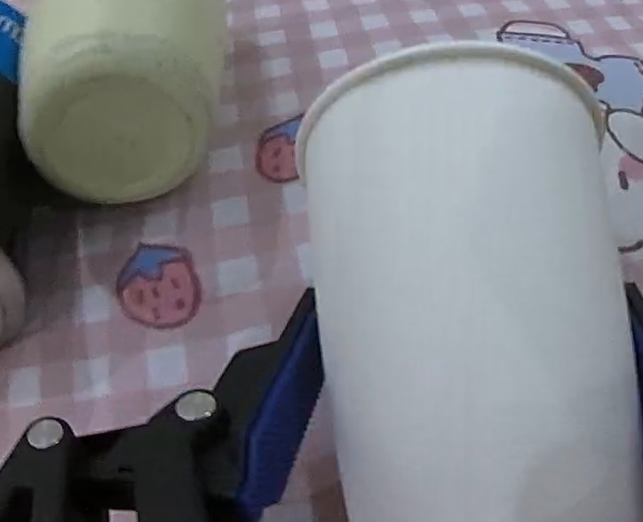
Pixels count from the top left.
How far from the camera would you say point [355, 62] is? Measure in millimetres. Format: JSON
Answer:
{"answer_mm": 213}
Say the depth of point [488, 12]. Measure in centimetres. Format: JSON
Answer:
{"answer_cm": 23.1}
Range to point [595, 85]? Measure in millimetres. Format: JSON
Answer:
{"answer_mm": 194}
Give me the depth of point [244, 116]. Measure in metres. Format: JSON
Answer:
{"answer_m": 0.198}
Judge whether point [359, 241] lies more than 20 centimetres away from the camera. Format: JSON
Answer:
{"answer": false}
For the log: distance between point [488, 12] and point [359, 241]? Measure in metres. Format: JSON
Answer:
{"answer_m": 0.193}
